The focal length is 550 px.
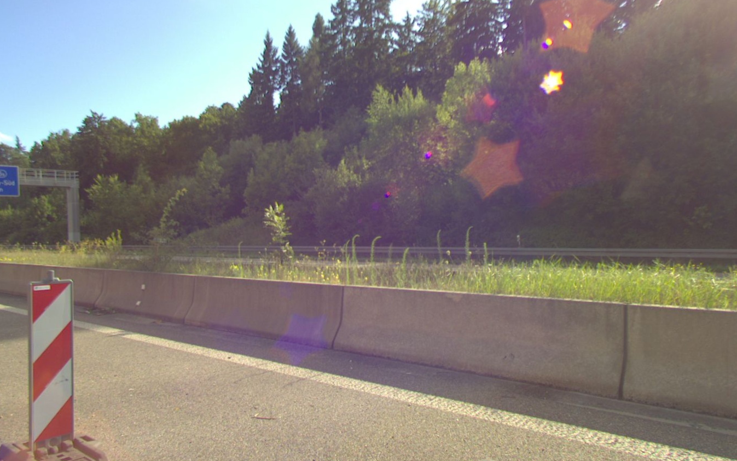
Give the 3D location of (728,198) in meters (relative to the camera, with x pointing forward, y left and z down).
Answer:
(22.70, -14.30, -1.25)

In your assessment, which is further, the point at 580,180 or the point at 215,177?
the point at 215,177

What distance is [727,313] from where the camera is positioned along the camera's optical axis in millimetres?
4818

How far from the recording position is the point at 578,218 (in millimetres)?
28101

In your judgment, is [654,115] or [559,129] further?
[559,129]

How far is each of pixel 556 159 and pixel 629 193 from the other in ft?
11.5

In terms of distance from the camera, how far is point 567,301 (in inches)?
220

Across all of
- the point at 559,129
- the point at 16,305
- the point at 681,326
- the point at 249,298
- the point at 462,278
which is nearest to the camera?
the point at 681,326

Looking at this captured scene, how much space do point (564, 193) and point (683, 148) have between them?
4999 millimetres

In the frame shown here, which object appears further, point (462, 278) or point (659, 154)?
point (659, 154)

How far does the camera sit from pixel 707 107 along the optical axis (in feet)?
74.3

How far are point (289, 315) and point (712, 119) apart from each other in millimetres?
22238

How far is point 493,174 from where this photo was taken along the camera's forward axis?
1083 inches

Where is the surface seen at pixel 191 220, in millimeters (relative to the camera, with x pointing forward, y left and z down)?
(51161, 16877, -914)

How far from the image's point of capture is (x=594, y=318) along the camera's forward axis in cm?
544

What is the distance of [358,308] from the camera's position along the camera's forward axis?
7.15 metres

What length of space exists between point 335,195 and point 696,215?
1874cm

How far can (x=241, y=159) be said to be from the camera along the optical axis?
58084mm

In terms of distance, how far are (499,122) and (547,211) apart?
18.9ft

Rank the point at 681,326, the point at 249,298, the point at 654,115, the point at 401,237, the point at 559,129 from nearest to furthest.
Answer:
the point at 681,326
the point at 249,298
the point at 654,115
the point at 559,129
the point at 401,237

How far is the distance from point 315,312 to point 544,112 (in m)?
22.0

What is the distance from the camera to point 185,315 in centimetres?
936

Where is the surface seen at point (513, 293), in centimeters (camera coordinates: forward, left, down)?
(624, -161, 69)
